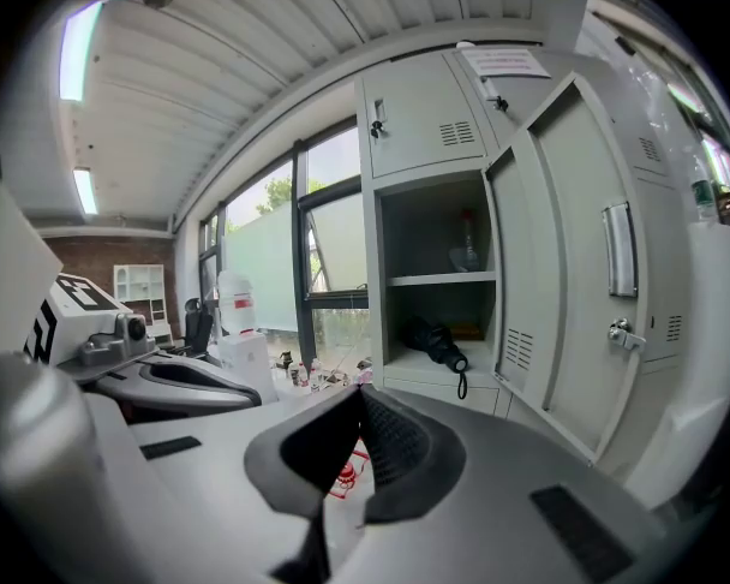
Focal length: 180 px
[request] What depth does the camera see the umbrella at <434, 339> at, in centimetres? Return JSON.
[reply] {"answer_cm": 42.0}
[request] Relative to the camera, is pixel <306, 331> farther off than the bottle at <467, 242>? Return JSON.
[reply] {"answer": true}
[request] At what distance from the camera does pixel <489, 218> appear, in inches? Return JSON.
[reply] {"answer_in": 15.1}
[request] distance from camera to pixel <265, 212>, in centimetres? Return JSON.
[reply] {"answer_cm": 176.3}
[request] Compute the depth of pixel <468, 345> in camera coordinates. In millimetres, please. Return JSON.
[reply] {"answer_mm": 493}
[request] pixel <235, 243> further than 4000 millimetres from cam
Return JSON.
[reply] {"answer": false}
